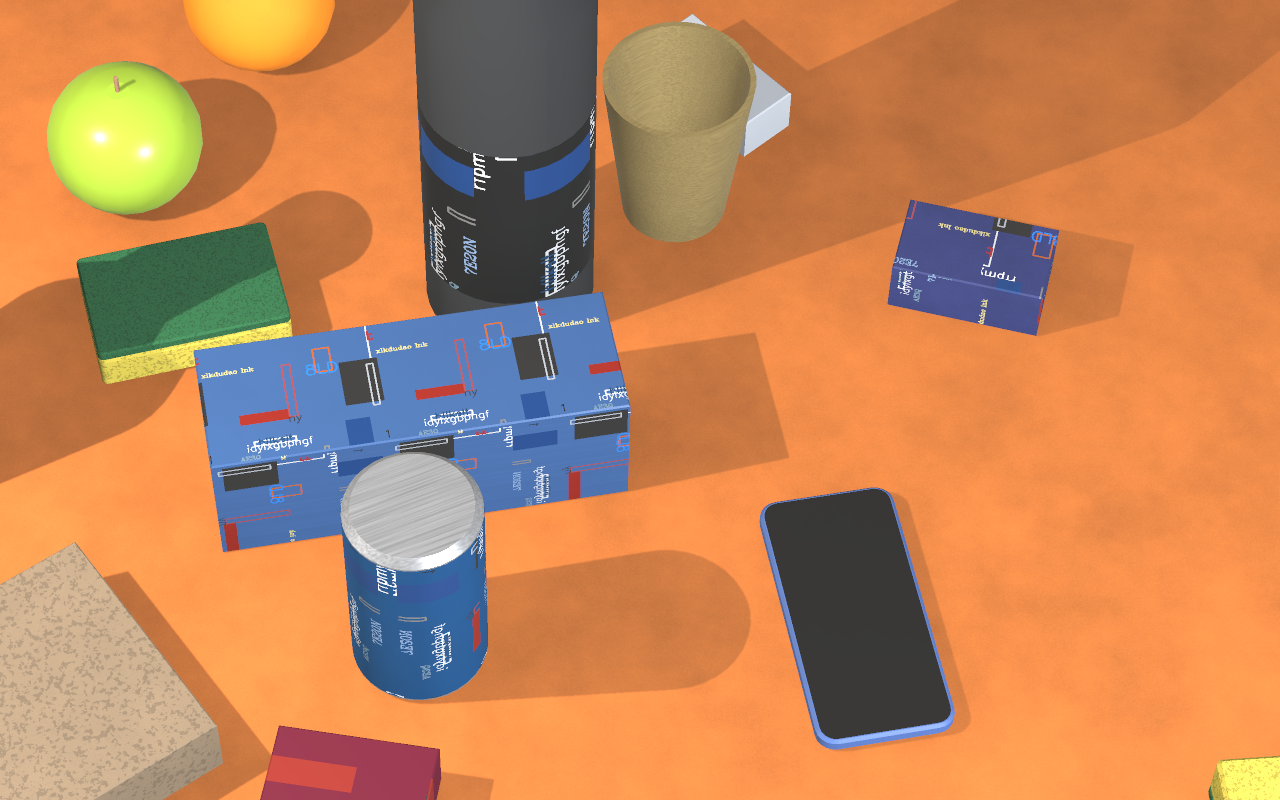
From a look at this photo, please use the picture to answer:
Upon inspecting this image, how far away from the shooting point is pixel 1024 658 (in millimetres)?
1649

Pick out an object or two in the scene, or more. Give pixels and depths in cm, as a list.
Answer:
- cup (677,98): 179.2 cm
- can (416,574): 153.4 cm

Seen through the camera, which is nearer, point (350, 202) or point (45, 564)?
point (45, 564)

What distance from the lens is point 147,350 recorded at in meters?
1.72

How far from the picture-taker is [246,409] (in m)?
1.64

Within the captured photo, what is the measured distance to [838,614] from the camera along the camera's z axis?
1.65 metres

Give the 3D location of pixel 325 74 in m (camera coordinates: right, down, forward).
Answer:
(-0.174, -0.180, 1.863)

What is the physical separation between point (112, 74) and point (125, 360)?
0.511 ft

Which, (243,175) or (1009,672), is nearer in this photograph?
(1009,672)

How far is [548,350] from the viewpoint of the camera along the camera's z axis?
1.66 m

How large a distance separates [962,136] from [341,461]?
1.388ft

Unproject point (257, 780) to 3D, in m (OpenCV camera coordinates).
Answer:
(-0.181, 0.180, 1.600)

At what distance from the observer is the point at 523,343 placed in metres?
1.66

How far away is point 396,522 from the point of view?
154.2cm

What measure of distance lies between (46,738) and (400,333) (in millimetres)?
265

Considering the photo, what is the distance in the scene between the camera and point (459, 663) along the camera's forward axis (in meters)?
1.61

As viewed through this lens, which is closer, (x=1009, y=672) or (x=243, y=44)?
(x=1009, y=672)

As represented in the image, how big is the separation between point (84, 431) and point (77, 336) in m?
0.06
